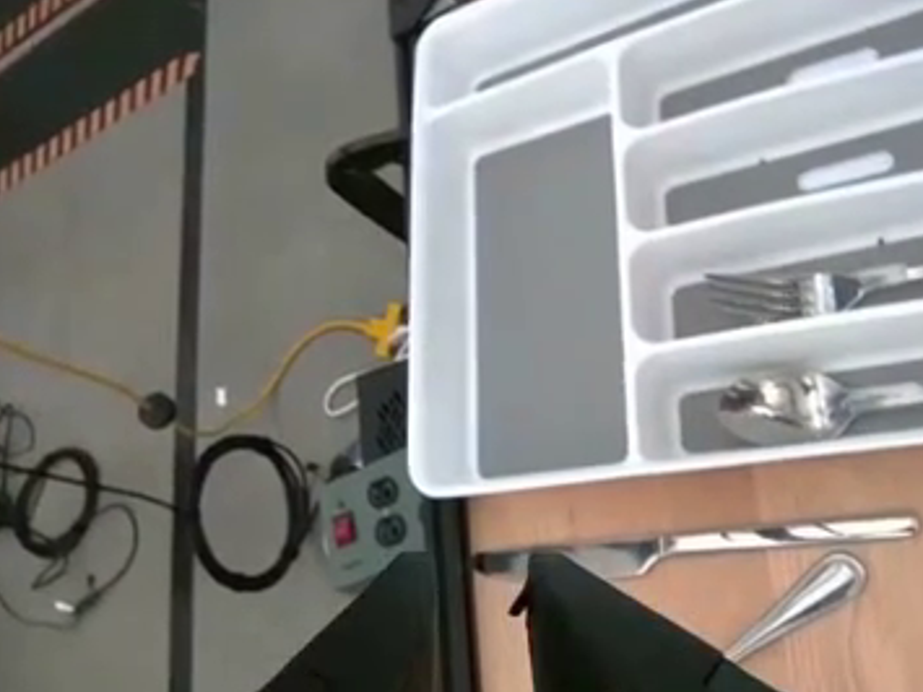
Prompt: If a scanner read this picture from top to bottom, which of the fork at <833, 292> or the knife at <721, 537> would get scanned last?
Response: The knife

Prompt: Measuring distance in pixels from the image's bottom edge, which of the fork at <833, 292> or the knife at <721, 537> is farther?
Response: The fork

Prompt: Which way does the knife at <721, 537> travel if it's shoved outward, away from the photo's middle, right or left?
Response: Right

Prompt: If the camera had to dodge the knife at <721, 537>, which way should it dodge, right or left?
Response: Left

